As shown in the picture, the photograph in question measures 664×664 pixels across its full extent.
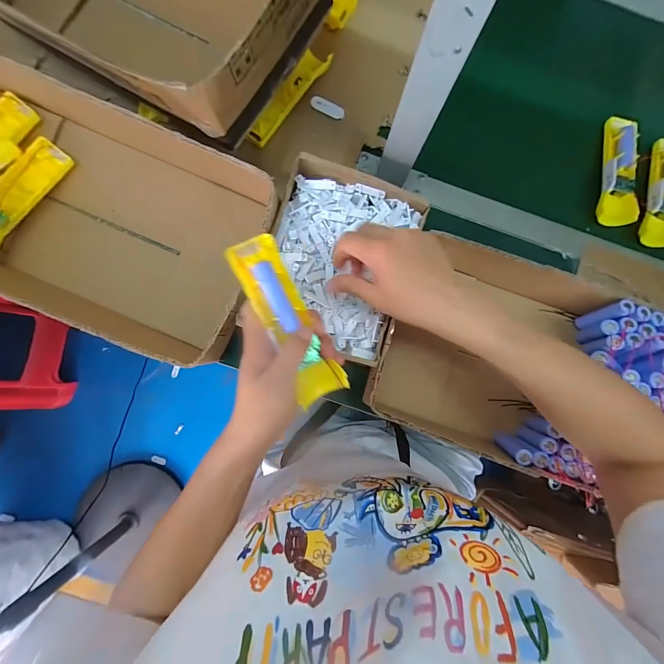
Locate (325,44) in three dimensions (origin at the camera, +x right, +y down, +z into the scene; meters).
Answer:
(-0.009, -0.412, 0.443)

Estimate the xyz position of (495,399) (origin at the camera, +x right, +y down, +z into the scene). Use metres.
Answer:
(0.216, 0.089, 0.409)

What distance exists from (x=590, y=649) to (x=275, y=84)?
513mm

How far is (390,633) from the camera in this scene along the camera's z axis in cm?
15.4

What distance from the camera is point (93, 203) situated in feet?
1.31

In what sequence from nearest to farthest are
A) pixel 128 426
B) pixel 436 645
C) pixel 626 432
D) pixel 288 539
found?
pixel 436 645 < pixel 288 539 < pixel 626 432 < pixel 128 426

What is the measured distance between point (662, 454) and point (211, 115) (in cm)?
48.1

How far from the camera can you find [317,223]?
1.255 feet

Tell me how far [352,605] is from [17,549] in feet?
4.10

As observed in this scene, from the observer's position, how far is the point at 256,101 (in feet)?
1.09

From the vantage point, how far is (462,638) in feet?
0.52

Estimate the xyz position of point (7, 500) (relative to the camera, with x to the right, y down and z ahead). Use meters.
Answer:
(-1.108, 0.574, 1.054)

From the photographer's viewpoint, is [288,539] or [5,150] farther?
[5,150]

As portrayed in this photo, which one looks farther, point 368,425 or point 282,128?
point 368,425

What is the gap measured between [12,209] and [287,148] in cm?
34.7

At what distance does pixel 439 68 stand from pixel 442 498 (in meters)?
0.35

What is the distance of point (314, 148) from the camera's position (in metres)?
0.43

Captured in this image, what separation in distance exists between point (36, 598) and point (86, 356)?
2.390ft

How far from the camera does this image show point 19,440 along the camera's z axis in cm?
105.0

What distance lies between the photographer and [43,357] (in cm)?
101.0

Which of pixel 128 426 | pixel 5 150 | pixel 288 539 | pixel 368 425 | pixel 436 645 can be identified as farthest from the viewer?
pixel 128 426

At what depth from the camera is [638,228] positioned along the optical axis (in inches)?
17.37
